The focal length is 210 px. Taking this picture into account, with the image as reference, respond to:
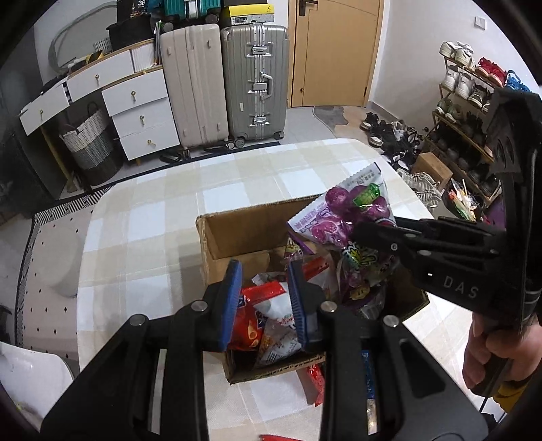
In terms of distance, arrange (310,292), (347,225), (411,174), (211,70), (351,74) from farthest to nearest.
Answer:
(351,74) → (411,174) → (211,70) → (347,225) → (310,292)

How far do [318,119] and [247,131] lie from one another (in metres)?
0.881

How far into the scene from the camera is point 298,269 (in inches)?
4.33

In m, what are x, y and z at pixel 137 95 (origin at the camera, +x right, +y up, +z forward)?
(-0.833, 0.769, 1.002)

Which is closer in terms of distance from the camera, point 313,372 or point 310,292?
point 310,292

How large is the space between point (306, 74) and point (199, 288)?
7.440 ft

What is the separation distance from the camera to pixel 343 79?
1.974 metres

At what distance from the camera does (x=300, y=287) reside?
9.6 centimetres

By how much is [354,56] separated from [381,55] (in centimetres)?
53.5

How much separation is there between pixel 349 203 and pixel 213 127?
148.0cm

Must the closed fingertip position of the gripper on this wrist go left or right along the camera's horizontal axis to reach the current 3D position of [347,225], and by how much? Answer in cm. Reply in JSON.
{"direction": "right", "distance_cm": 6.9}

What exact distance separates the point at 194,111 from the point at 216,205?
116.5 cm

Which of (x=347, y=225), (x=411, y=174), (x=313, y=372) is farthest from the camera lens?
(x=411, y=174)

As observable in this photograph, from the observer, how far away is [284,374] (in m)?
0.226

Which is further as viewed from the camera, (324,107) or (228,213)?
(324,107)

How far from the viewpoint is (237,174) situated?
480 mm

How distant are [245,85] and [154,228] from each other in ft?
3.973

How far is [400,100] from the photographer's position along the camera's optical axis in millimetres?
1898

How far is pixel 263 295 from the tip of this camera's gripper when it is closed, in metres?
0.082

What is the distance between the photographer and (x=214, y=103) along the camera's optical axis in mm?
1277

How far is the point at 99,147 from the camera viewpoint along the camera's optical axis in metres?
1.143

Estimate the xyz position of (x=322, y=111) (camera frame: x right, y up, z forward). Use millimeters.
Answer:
(638, 1153, 2086)

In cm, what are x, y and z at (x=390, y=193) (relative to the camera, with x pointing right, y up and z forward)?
(30.1, 5.0, 44.1)

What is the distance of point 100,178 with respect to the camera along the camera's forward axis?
4.198ft

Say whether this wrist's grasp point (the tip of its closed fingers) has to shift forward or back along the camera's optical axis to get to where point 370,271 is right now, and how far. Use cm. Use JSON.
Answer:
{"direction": "forward", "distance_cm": 3.4}

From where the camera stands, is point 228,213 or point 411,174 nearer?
point 228,213

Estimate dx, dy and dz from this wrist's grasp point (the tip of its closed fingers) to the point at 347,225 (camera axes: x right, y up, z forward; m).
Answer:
(0.069, 0.025, 0.037)
